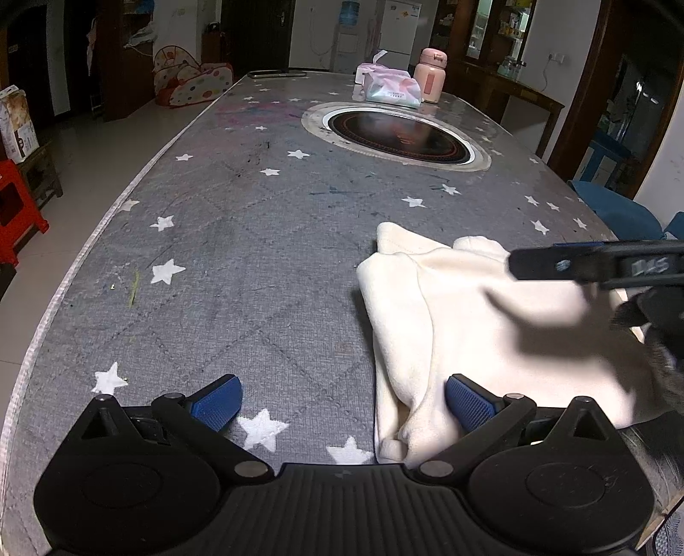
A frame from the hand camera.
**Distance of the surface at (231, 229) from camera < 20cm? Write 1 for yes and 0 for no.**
0

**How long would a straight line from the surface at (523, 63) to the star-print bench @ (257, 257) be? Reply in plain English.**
~301.6cm

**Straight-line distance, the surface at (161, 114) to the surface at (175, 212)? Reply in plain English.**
Around 319.9cm.

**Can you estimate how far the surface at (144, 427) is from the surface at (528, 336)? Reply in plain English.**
~21.1cm

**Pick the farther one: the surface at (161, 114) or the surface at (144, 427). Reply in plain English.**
That would be the surface at (161, 114).

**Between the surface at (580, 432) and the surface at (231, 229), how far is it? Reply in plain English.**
It's about 25.0cm.

